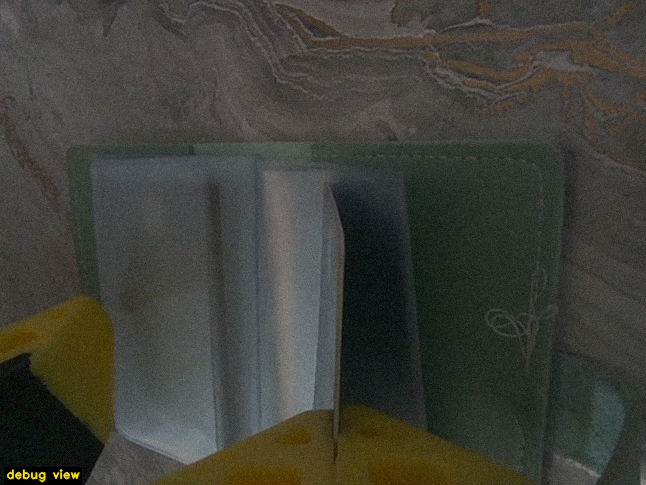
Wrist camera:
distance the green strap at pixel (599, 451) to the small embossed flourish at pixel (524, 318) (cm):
2.9
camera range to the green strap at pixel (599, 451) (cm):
10.1
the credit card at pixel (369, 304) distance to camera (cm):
12.2
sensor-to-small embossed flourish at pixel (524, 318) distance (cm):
10.5
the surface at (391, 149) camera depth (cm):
11.8
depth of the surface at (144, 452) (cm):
19.3
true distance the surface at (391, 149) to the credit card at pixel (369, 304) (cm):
3.6
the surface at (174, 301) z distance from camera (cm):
16.9
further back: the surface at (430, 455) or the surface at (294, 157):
surface at (294, 157)
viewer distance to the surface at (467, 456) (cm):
7.2
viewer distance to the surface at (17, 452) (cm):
12.3
